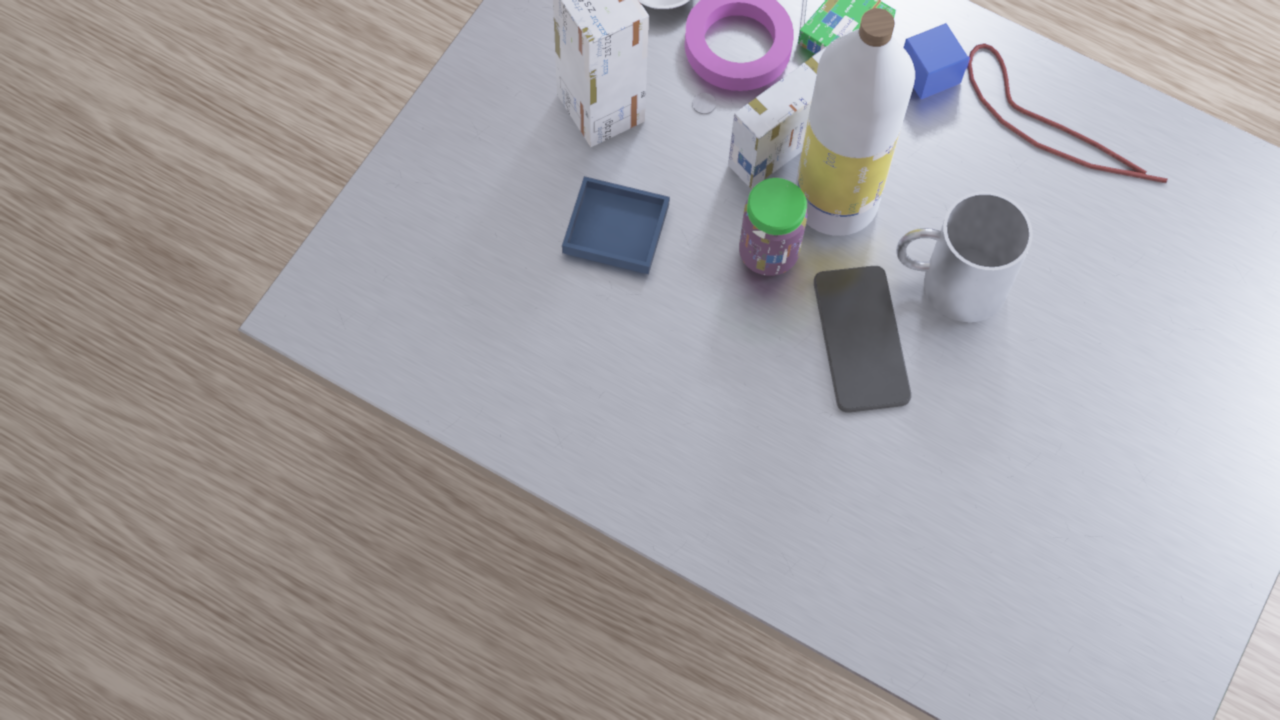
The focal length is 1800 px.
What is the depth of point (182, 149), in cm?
256.5
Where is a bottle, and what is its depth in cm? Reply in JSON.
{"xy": [854, 125], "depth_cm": 163.6}
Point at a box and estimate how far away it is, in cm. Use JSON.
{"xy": [601, 64], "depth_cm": 173.5}
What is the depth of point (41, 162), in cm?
255.3
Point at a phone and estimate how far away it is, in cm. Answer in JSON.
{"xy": [862, 339], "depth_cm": 177.1}
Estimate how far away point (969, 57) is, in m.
1.91
